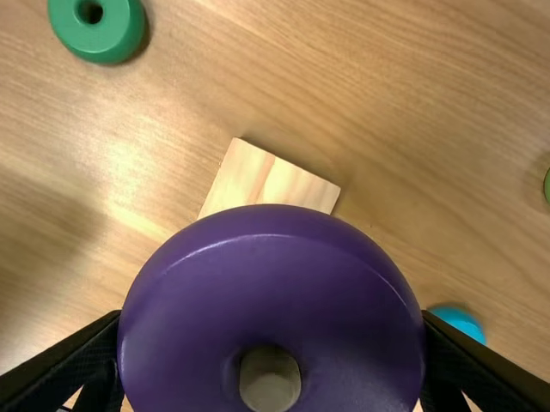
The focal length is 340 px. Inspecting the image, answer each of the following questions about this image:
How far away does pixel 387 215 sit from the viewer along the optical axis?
0.260m

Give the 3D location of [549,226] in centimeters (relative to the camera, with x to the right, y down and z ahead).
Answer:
(22.7, 1.5, 26.7)

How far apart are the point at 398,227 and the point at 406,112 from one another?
0.088 metres

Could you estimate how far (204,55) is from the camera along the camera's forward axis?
0.232 meters

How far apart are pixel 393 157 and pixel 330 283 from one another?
201 millimetres

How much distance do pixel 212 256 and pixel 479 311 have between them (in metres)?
0.291

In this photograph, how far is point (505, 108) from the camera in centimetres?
24.6

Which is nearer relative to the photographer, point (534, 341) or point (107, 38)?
point (107, 38)

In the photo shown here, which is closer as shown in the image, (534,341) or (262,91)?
(262,91)

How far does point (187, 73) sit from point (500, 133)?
0.236m

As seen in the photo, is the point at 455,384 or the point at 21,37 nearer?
the point at 455,384

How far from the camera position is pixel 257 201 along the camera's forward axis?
23.6 cm

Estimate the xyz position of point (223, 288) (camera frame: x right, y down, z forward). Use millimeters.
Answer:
(-10, 18, 75)

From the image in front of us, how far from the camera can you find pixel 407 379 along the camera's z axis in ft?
0.266

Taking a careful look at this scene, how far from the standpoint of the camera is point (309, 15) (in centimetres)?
22.9

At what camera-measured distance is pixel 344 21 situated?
231 millimetres

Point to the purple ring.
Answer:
(271,293)

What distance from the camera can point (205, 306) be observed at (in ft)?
0.248
